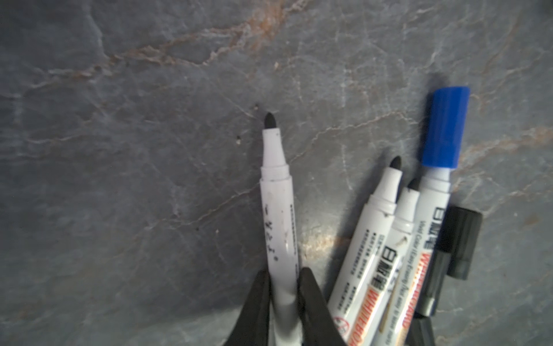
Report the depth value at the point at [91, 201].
0.079 m from the camera.
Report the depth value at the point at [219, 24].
0.076 m from the camera.
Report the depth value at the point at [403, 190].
0.097 m from the camera.
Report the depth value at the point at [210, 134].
0.083 m from the camera.
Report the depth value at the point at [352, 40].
0.086 m from the camera.
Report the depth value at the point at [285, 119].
0.087 m from the camera.
